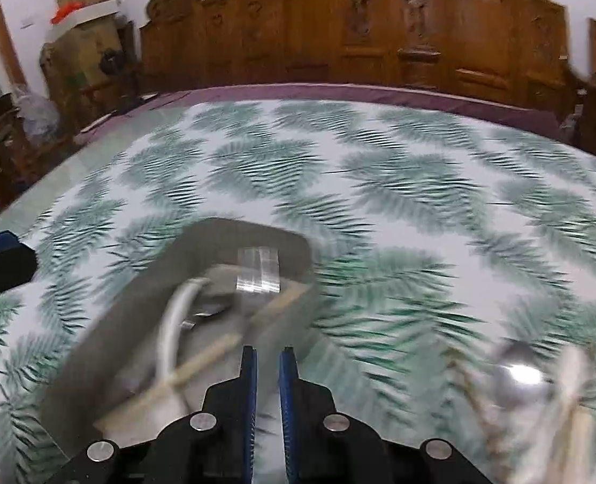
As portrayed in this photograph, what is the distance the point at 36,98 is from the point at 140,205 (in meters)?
1.758

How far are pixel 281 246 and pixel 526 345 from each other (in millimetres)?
199

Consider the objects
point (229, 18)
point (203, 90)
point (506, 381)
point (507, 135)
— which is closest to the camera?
point (506, 381)

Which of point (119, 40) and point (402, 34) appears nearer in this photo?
point (402, 34)

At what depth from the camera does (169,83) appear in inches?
62.98

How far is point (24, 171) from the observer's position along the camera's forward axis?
38.09 inches

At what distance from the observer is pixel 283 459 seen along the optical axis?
16.7cm

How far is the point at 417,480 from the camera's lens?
0.193 ft

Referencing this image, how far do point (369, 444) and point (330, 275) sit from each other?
21.4cm

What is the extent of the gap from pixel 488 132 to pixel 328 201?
1.187 ft

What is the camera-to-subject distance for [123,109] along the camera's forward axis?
147.6cm

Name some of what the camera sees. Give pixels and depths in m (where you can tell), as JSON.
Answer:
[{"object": "tray", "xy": [128, 312], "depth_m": 0.221}, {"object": "fork", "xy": [260, 270]}, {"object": "metal spoon", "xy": [513, 369], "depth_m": 0.169}]

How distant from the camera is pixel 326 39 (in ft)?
3.801

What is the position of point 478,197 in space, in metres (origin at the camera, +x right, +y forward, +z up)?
(0.214, 0.346, 0.057)

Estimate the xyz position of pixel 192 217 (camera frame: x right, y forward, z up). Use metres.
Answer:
(-0.123, 0.376, 0.030)

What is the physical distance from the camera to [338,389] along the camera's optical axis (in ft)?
0.657

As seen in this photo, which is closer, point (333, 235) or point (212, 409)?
point (212, 409)

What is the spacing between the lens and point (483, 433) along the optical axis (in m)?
0.159
